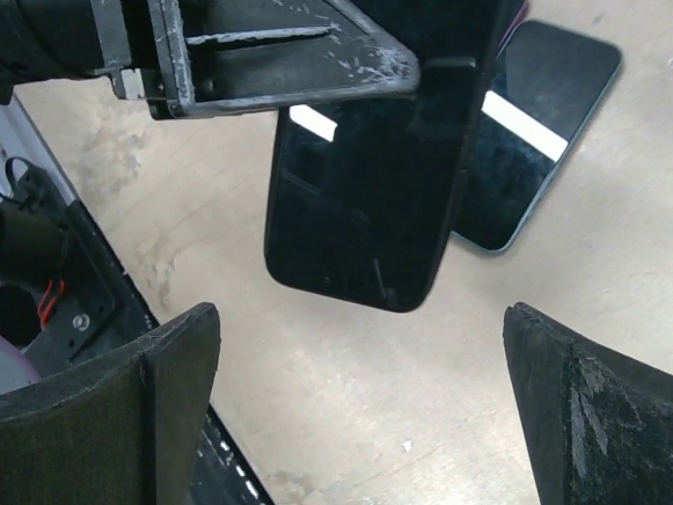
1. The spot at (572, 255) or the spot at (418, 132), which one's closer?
The spot at (418, 132).
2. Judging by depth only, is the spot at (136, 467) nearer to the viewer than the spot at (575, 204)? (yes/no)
Yes.
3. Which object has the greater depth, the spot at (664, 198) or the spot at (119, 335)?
The spot at (119, 335).
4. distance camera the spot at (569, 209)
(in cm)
Roughly 28.6 cm.
